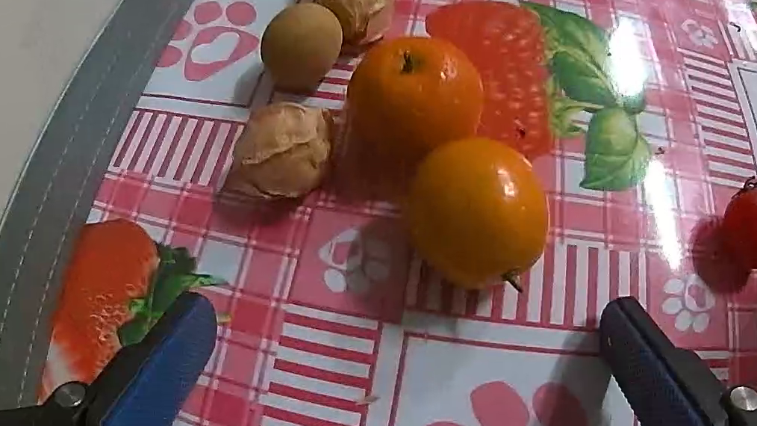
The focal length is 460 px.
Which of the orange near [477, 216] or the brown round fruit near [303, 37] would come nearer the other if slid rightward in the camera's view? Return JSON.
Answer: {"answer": "the brown round fruit"}
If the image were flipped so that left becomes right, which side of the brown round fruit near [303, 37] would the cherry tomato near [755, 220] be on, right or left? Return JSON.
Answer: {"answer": "left"}
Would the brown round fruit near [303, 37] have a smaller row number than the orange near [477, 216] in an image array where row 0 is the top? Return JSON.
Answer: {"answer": "yes"}
